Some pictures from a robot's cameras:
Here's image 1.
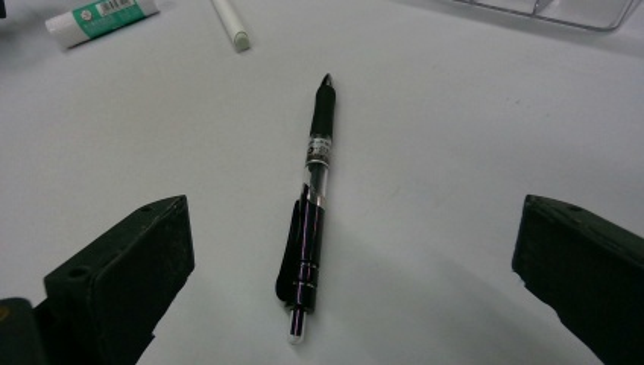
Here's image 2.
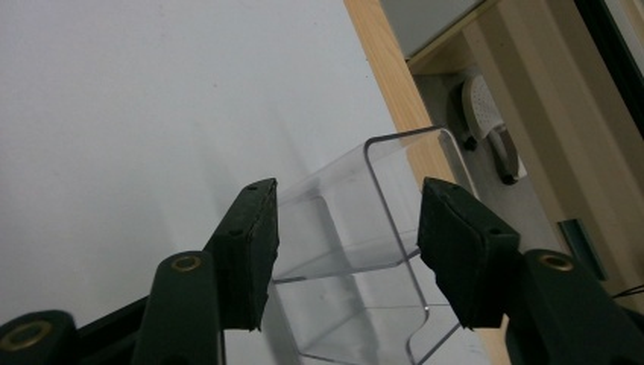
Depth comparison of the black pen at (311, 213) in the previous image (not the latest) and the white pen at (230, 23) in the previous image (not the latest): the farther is the white pen.
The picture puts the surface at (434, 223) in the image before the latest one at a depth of 14 centimeters.
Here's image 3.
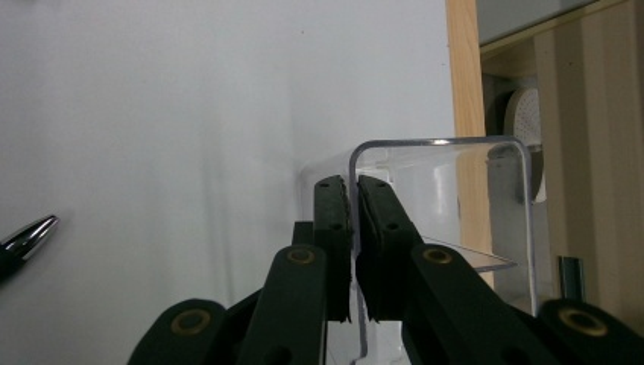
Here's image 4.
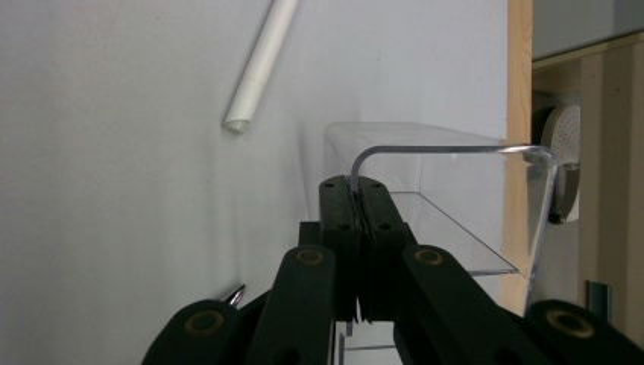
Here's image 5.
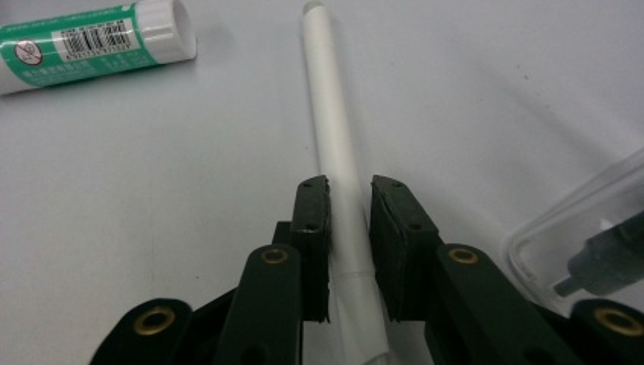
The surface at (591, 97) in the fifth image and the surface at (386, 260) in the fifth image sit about 11 centimeters from each other.
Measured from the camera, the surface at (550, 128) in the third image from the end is 113 centimeters away.
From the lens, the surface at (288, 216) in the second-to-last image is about 20 centimeters away.
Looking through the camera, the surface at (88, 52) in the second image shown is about 17 centimeters away.
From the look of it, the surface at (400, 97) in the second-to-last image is 25 centimeters from the camera.
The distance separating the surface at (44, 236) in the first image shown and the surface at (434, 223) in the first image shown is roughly 20 centimeters.
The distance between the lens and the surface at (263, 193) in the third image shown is 18 centimeters.
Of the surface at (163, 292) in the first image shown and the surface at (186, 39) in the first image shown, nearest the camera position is the surface at (163, 292) in the first image shown.
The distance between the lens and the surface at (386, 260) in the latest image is 8 centimeters.
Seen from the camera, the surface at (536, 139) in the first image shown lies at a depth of 15 centimeters.
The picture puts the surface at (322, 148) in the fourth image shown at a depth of 22 centimeters.
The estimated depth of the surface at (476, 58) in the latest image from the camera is 14 centimeters.
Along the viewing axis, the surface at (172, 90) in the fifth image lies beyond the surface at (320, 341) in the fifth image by 5 centimeters.
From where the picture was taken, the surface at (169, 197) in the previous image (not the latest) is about 17 centimeters away.
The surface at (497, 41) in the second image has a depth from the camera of 114 centimeters.
